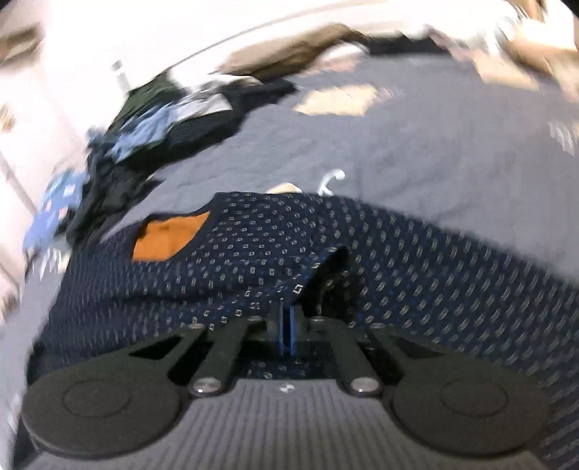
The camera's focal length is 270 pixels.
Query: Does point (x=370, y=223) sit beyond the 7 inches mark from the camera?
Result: yes
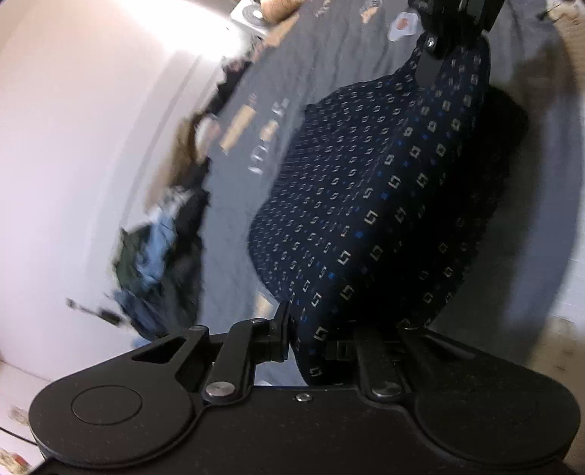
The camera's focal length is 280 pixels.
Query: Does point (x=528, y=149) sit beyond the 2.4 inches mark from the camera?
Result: yes
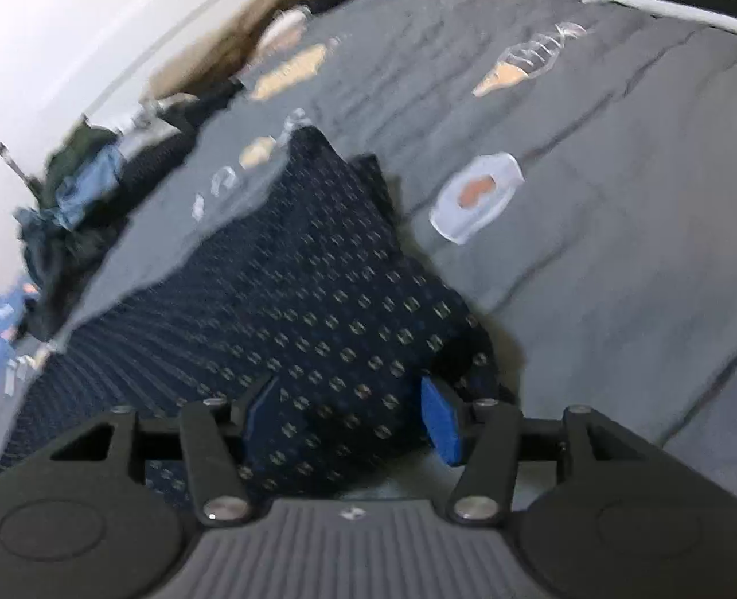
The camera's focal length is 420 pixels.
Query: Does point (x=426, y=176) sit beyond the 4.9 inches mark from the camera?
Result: yes
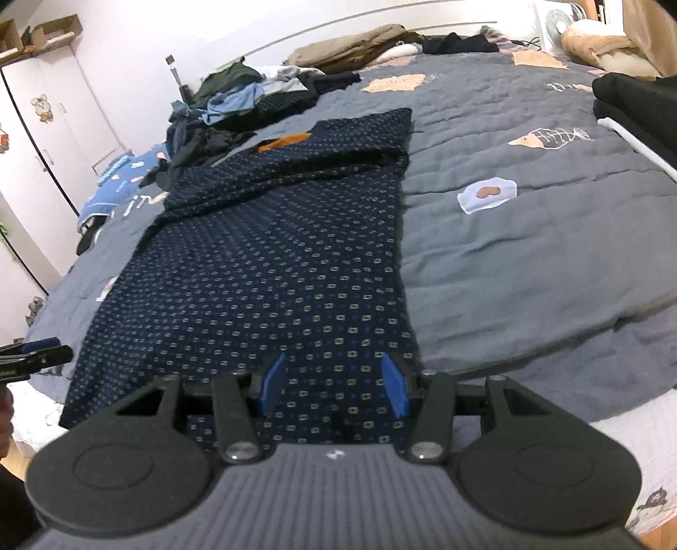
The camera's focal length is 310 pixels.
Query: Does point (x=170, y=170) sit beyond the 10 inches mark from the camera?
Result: yes
